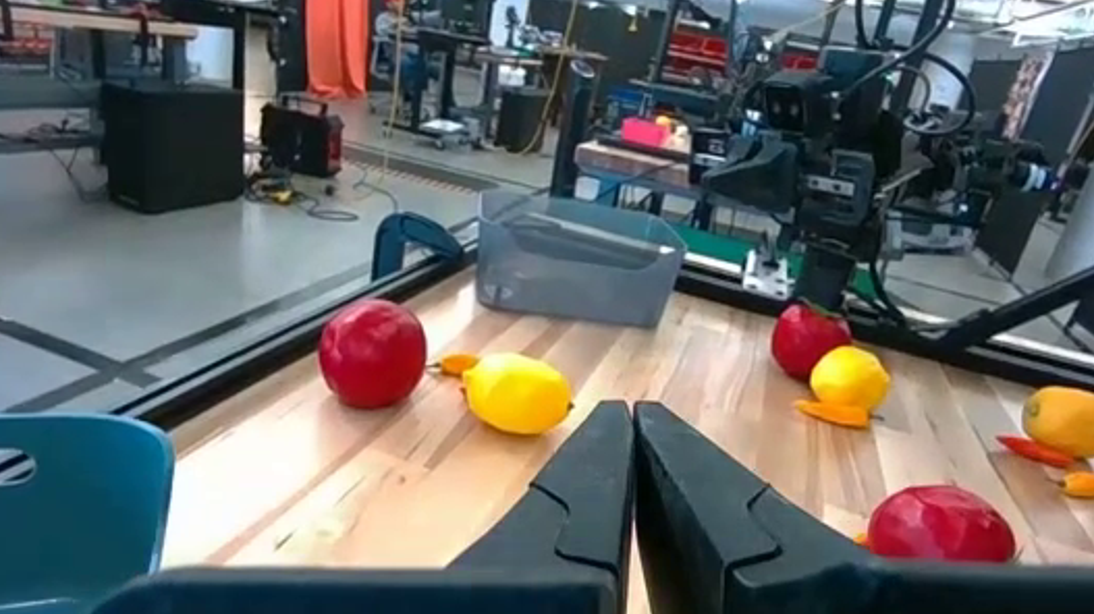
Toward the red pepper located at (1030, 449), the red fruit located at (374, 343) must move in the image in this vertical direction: down.
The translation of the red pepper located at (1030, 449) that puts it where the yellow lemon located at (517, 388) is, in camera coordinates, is 40 cm to the left, 6 cm up and 11 cm back.
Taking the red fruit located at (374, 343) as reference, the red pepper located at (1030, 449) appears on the right side in the photo.
